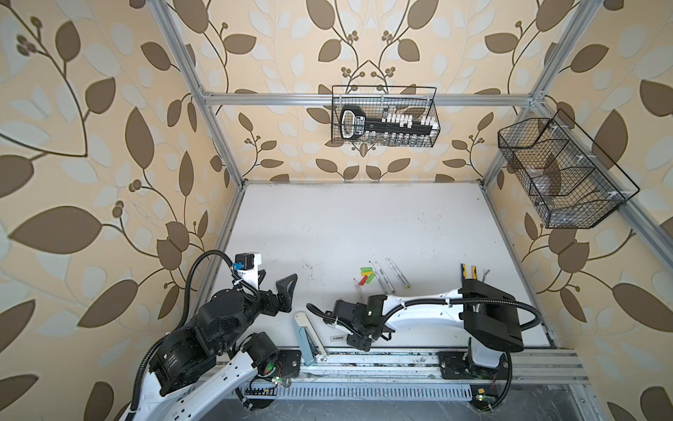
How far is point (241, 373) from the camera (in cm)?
61.6
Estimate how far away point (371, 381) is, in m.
0.726
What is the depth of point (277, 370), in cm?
73.8
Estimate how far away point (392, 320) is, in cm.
54.3
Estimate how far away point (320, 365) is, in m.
0.765
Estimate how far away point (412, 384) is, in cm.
71.8
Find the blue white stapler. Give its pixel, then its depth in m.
(313, 351), 0.753 m
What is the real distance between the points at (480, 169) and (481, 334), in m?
0.957
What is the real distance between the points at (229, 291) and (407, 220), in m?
0.791
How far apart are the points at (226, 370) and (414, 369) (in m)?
0.505
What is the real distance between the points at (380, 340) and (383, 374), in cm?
9.1
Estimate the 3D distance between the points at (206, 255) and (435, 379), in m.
0.693
